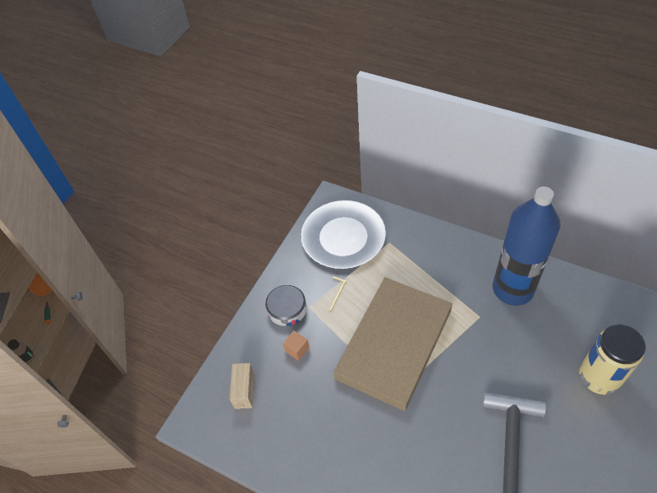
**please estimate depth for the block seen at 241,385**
1.17 meters.

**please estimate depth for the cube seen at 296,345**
1.23 meters.

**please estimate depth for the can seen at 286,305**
1.29 meters.

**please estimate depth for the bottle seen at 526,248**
1.13 meters.

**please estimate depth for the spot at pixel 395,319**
1.25 meters.

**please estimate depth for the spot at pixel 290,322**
1.28 meters.

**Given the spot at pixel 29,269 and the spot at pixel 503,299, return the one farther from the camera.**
The spot at pixel 29,269.

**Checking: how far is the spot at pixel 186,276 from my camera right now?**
2.39 meters.

